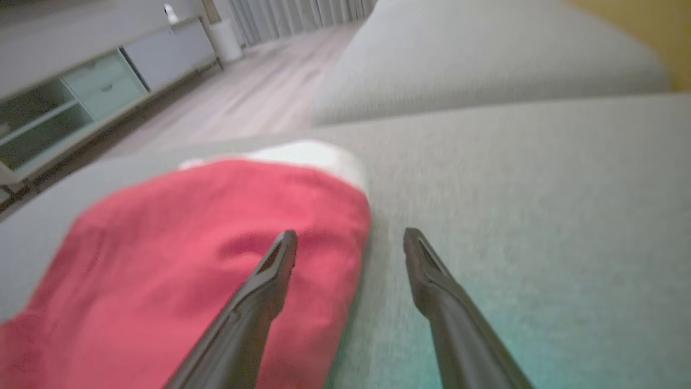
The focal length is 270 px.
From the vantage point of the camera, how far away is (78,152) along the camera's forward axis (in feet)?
5.791

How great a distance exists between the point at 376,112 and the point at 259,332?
1.359ft

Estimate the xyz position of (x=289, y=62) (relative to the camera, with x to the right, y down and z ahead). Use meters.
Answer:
(-0.473, -1.290, 2.214)

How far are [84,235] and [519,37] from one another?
0.579 m

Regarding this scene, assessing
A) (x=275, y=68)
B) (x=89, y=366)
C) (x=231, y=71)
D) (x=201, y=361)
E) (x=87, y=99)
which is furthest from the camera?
(x=231, y=71)

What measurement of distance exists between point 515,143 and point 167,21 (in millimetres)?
3139

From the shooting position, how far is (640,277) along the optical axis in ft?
0.358

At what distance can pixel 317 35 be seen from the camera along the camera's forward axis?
2.835 meters

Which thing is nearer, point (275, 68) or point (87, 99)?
point (87, 99)

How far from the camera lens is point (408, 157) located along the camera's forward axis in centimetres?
21.1

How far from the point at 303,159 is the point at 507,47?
43.4 cm

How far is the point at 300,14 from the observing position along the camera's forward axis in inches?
120.58

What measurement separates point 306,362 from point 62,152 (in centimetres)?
218.6

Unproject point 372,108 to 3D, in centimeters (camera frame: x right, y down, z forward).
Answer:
(4.2, -17.3, 42.9)

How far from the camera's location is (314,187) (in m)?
0.134

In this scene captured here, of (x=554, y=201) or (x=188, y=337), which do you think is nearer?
(x=188, y=337)

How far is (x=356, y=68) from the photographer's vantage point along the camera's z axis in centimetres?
49.9

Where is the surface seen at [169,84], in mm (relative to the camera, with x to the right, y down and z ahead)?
(-1409, -1057, 2083)

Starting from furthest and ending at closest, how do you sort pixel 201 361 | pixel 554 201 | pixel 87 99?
pixel 87 99 > pixel 554 201 > pixel 201 361

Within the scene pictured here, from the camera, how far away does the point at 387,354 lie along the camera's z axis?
112 millimetres

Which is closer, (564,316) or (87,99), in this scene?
(564,316)

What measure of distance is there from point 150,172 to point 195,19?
281.0 cm

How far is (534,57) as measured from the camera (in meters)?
0.372
